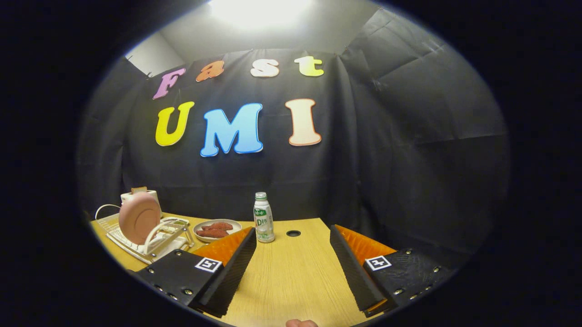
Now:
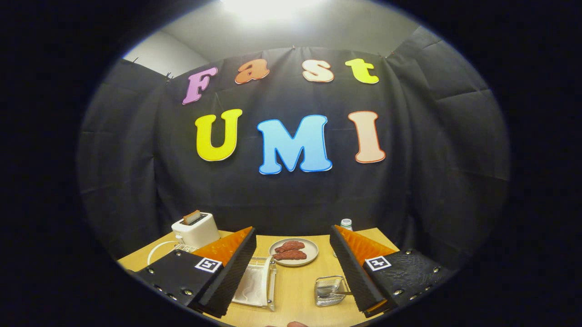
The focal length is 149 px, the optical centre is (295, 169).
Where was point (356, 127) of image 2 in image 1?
[291, 113]
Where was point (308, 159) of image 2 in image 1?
[241, 141]
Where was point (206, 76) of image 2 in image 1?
[176, 75]
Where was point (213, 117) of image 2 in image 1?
[172, 109]
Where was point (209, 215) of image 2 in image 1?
[153, 191]
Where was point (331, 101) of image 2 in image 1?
[272, 92]
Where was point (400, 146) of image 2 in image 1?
[344, 131]
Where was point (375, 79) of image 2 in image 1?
[320, 72]
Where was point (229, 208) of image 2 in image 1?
[174, 188]
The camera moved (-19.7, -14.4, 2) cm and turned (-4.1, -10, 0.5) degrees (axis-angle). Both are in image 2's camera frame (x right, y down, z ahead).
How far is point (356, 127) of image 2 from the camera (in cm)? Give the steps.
Same point in image 1: (291, 113)
Lens distortion: too large to triangulate
Depth by eye ≈ 65.6 cm
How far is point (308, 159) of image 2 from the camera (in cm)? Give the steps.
Same point in image 1: (241, 141)
Lens distortion: too large to triangulate
Depth by eye ≈ 67.6 cm
